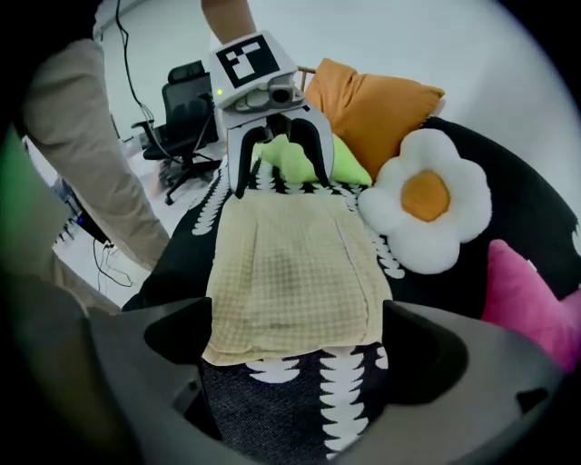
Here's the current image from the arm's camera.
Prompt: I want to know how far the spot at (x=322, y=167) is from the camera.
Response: 16 cm

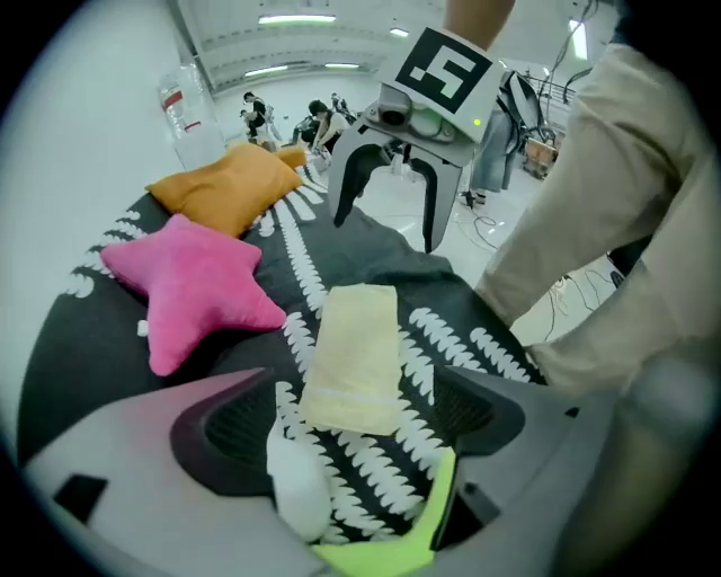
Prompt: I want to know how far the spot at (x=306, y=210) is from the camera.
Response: 54 cm

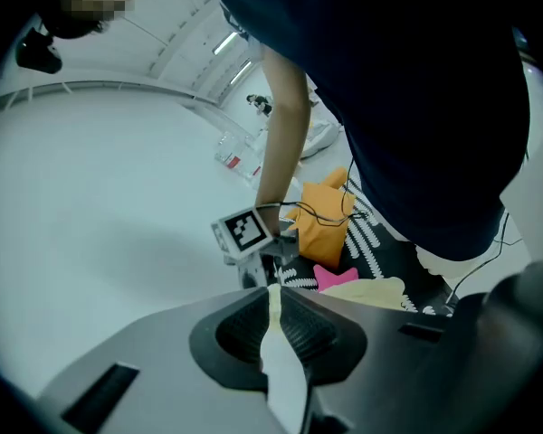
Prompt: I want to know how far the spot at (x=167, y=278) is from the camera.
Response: 37 cm

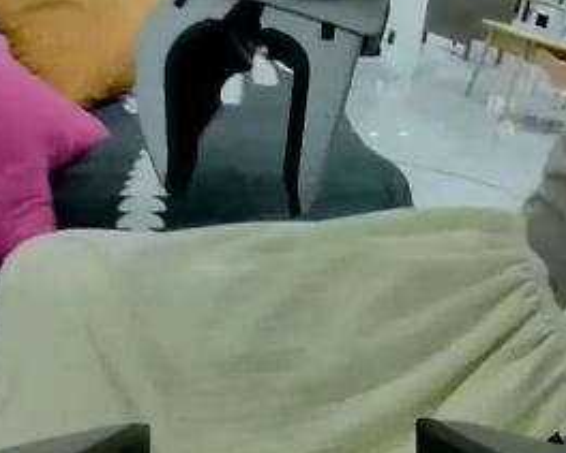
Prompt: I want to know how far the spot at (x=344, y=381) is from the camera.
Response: 15 cm

